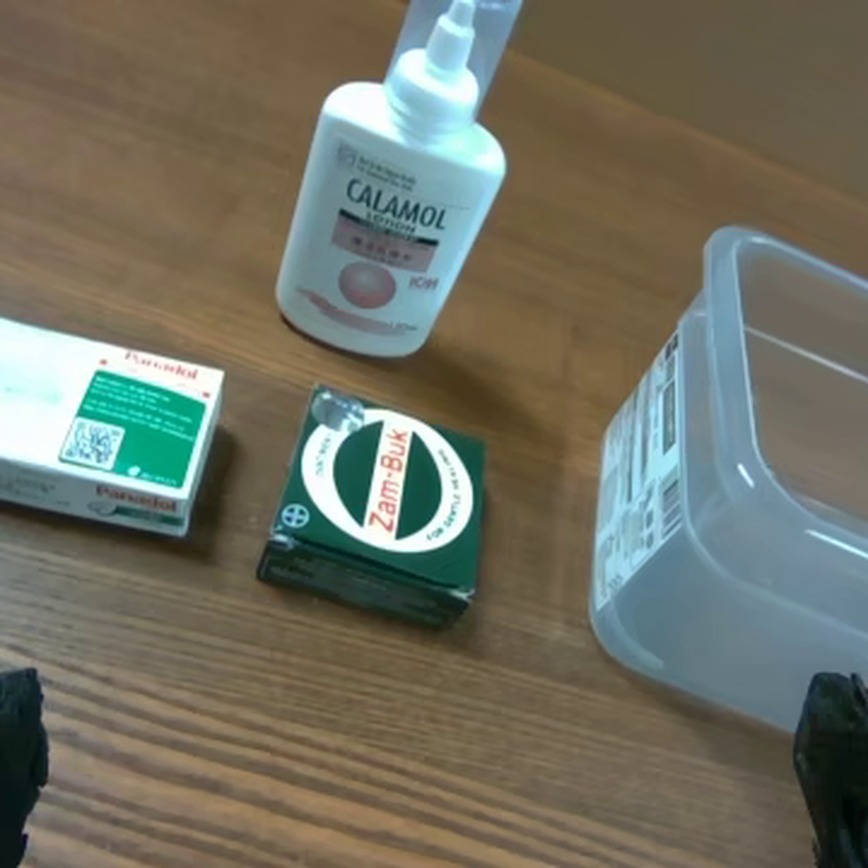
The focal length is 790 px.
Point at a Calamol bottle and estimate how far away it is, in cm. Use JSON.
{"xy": [406, 165], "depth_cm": 24.3}
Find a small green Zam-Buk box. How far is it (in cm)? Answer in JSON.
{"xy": [372, 546], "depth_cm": 22.5}
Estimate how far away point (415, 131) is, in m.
0.239
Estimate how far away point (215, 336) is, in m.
0.292
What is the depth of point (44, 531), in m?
0.224
